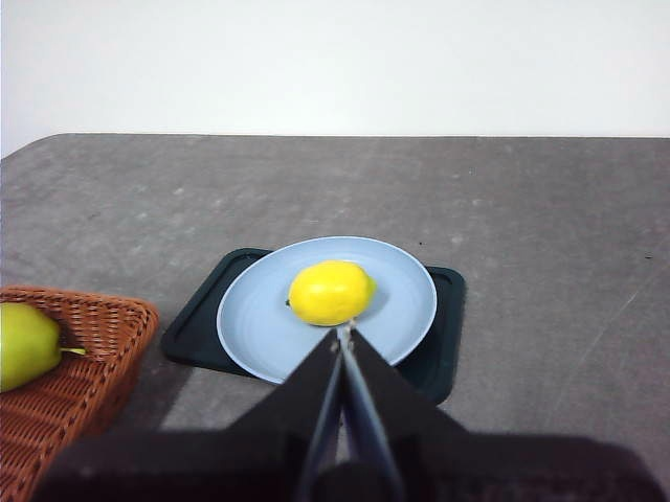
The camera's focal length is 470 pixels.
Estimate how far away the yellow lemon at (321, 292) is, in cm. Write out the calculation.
True span ≈ 7.7 cm
Edge pixels: (288, 292), (373, 292)
Span in the image = 373 - 288 = 85 px
Depth = focal length * true span / span in the image = 470 * 7.7 / 85 = 42.6 cm
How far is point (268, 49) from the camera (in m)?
0.770
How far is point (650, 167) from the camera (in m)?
0.625
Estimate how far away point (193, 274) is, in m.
0.546
